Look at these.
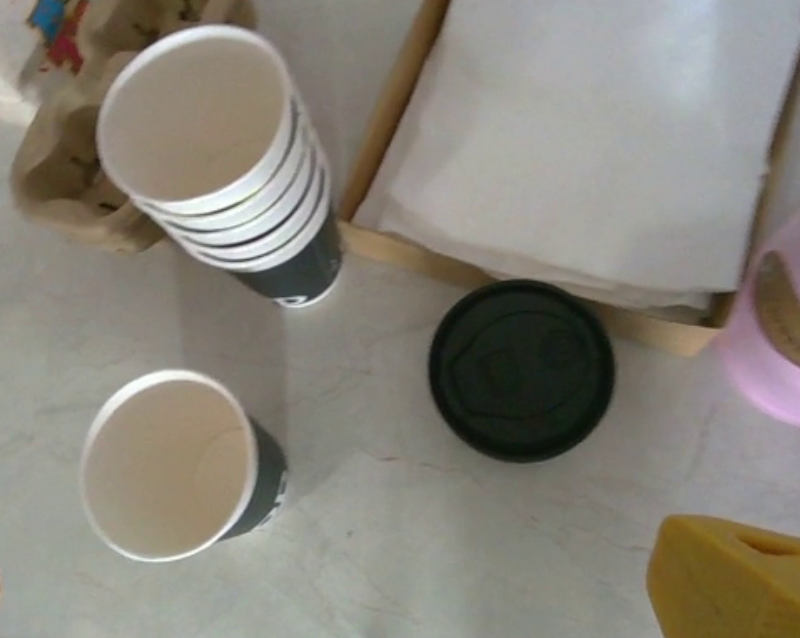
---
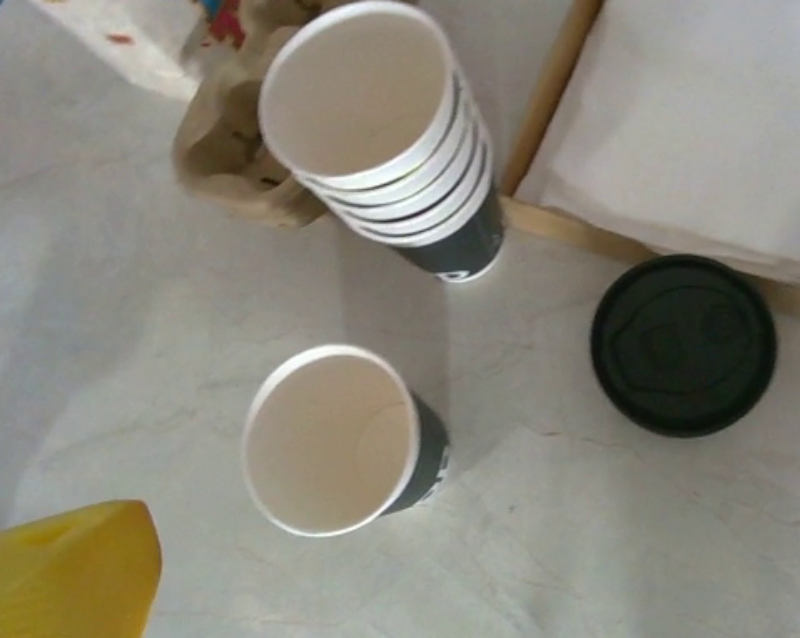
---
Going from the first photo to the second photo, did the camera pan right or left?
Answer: left
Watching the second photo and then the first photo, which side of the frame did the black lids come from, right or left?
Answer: right
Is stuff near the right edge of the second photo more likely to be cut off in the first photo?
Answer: no
